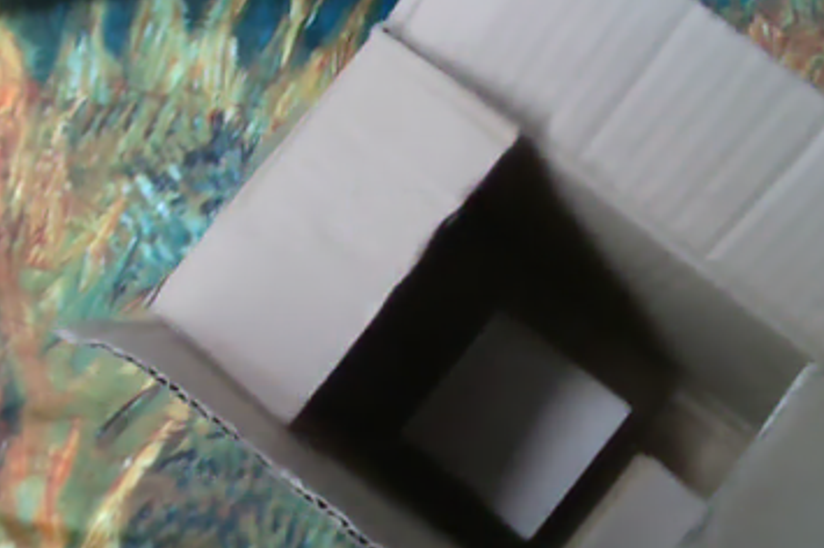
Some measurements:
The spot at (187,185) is 0mm above the table.
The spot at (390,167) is 140mm above the table.
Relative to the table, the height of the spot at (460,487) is 22mm.
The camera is 433mm above the table.
